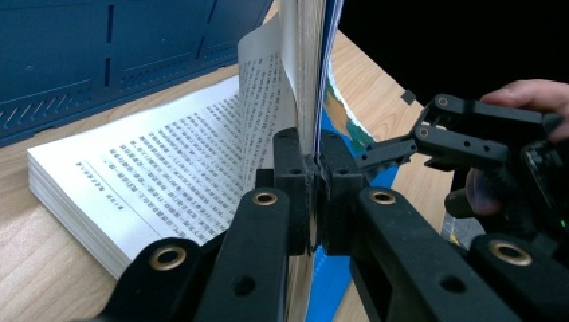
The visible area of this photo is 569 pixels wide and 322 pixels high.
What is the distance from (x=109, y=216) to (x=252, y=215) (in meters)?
0.123

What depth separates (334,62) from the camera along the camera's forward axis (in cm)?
40.5

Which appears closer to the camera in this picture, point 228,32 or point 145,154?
point 145,154

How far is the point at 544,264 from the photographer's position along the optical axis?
0.054 meters

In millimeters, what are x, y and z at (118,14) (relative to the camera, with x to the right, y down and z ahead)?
(-87, -78, 152)

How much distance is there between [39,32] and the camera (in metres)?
0.129

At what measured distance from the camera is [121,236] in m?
0.153

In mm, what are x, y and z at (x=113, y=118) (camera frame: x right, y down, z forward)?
(-123, -31, 208)

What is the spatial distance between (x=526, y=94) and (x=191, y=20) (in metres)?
0.227

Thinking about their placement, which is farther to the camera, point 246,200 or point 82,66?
point 82,66

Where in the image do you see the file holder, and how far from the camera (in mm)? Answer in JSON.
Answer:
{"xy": [66, 66], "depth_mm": 153}

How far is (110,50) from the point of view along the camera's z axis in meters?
0.167

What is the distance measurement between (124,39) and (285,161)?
13.8 centimetres

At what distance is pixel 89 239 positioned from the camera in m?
0.155

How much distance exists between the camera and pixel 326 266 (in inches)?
8.67

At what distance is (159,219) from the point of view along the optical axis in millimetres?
169

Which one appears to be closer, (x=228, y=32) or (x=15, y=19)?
(x=15, y=19)

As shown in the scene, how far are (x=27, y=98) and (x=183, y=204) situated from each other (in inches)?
3.86
